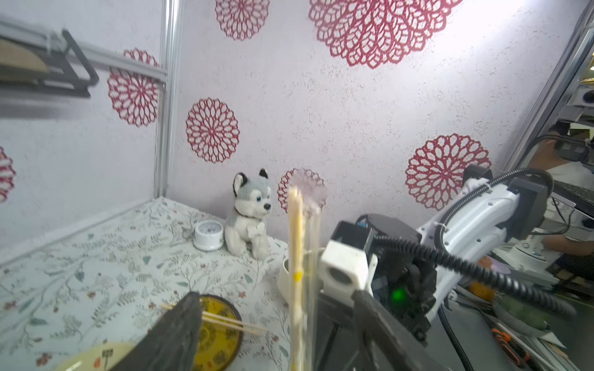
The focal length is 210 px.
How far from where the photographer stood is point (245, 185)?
1.866 ft

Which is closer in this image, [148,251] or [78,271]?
[78,271]

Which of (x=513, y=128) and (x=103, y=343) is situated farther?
(x=513, y=128)

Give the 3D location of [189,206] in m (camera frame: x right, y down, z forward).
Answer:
(-0.372, 0.087, 0.831)

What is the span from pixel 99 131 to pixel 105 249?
0.294 meters

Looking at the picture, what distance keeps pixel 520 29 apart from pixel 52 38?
1.015 meters

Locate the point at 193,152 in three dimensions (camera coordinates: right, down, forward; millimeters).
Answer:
(-330, -108, 775)

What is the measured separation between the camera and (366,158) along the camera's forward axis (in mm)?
635

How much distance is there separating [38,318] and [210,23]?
770 millimetres

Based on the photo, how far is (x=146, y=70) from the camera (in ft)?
2.020

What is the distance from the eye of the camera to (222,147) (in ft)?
2.438

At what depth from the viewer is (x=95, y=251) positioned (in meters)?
0.491

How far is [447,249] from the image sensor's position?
0.876 ft

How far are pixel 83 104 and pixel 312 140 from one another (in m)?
0.605

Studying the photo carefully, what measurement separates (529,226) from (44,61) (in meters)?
0.824

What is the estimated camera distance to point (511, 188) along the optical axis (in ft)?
1.000

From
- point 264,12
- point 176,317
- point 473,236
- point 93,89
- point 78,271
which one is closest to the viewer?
point 176,317

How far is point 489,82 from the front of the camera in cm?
52.6

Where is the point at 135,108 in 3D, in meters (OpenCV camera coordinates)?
(-0.453, -0.215, 0.642)

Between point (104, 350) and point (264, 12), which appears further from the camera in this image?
point (264, 12)

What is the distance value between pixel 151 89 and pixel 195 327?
784mm

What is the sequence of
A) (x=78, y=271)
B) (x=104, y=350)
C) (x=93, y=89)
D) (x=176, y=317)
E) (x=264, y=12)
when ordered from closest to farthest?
(x=176, y=317), (x=104, y=350), (x=78, y=271), (x=93, y=89), (x=264, y=12)

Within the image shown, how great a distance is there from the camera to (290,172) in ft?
2.311
